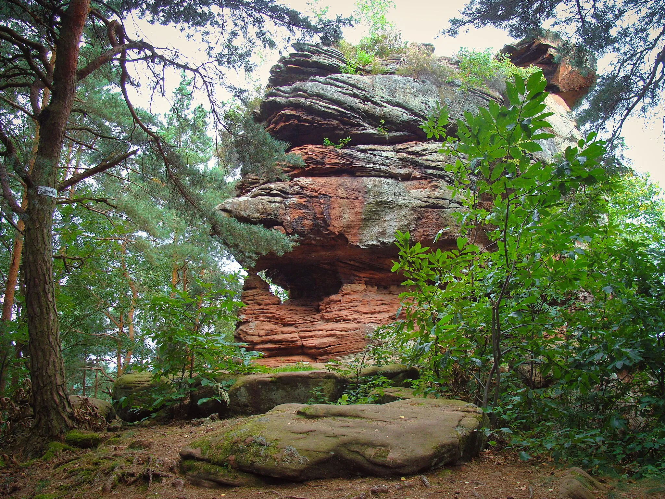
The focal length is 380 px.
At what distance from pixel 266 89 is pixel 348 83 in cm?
341

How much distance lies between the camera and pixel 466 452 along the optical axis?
2996 mm

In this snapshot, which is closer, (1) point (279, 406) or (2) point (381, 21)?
(1) point (279, 406)

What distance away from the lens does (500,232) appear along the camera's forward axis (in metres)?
3.14

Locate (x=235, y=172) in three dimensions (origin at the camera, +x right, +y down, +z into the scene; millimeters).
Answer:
(-2537, -2009, 10078)

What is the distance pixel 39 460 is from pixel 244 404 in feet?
7.21

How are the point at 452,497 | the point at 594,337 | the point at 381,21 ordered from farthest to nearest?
the point at 381,21
the point at 594,337
the point at 452,497

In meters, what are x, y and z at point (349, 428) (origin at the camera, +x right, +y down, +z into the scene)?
(0.13, 1.37, 2.95)

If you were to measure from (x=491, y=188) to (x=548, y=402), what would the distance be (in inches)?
66.5

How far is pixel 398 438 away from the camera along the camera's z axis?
9.14 feet

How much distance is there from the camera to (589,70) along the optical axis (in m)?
6.45

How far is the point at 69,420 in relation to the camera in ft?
13.9

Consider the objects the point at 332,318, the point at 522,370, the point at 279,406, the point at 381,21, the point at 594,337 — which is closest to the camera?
the point at 594,337

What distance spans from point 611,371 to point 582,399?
0.68m

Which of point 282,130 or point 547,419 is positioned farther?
point 282,130

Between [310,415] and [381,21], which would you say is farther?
[381,21]

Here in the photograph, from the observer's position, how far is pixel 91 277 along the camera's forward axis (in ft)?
28.3

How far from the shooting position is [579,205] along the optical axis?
2.90 metres

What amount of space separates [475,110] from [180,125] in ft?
32.2

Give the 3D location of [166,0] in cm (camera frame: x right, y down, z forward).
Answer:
(-265, -398, 614)

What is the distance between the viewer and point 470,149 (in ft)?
8.57

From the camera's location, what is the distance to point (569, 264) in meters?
2.61

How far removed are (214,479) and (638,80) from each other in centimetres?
737
